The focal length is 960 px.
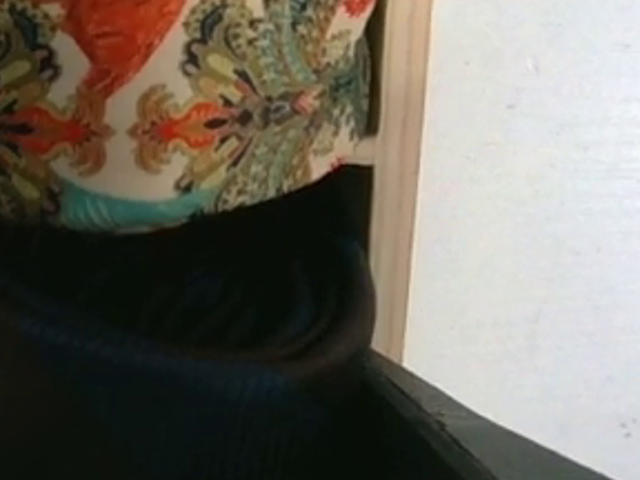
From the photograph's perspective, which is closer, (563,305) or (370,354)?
(370,354)

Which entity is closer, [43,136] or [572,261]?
[43,136]

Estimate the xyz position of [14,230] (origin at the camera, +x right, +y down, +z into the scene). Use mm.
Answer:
(-37, -1, 112)

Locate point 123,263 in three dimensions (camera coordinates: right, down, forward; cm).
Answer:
(-2.4, 0.3, 11.6)

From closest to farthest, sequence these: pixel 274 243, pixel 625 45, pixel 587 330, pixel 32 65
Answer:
pixel 32 65 → pixel 274 243 → pixel 625 45 → pixel 587 330

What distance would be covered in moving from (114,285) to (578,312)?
0.445ft

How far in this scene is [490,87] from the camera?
19.7 centimetres

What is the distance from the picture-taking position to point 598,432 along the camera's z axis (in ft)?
0.776

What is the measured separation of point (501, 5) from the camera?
0.192 metres

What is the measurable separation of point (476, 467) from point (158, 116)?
4.7 centimetres

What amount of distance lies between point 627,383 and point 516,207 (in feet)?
0.179

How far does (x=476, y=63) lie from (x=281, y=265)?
0.086 meters

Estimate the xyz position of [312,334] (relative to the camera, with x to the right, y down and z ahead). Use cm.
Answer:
(-0.1, 1.1, 11.8)

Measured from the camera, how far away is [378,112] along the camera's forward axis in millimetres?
130

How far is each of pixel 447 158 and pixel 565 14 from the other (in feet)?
0.115

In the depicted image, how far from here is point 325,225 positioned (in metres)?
0.134

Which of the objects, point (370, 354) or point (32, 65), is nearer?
point (32, 65)

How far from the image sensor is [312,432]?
0.376 ft

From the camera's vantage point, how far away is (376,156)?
133 millimetres

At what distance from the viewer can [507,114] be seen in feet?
0.657

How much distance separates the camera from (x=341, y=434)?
0.398 feet

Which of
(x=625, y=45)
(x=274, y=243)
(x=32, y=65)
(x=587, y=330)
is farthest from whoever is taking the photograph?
(x=587, y=330)

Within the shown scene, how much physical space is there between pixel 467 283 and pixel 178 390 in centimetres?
11.8
